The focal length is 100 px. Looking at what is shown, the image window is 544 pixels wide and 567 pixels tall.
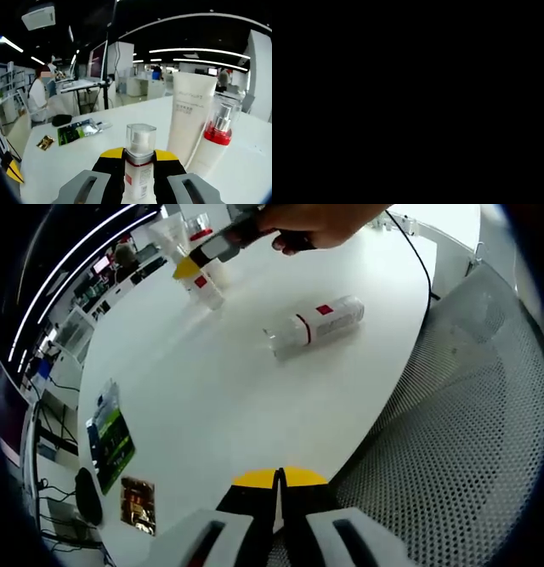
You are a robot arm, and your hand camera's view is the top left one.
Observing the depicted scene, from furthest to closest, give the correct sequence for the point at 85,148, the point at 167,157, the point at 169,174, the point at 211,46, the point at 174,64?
the point at 174,64, the point at 211,46, the point at 85,148, the point at 167,157, the point at 169,174

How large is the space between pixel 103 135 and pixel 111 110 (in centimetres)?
21.5

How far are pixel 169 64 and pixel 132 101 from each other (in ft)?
9.028

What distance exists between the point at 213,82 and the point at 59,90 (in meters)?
1.810

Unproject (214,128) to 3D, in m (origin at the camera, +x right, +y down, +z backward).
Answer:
(0.089, 0.029, -0.084)

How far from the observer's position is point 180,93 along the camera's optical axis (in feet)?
0.386

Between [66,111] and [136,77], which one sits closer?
[66,111]

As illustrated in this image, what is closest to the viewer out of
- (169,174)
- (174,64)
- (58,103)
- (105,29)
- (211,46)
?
(169,174)

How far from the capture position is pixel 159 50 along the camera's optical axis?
401.8 cm

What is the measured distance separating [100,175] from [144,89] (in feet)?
11.671

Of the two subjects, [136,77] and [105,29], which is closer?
[105,29]

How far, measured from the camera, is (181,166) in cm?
6.7

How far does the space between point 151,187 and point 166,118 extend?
30.5cm

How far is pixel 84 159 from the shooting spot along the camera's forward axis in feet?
0.590

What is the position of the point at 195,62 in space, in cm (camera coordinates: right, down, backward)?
(274.3, -187.8, -371.7)

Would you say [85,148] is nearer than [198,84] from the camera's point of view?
No

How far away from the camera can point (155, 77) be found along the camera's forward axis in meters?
2.783

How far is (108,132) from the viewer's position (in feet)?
0.984

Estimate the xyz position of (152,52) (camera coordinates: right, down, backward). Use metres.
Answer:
(0.771, -2.350, -4.206)

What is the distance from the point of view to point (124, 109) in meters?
0.506

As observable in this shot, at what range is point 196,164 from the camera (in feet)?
0.311

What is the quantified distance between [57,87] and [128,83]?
2443mm

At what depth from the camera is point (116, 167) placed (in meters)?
0.067
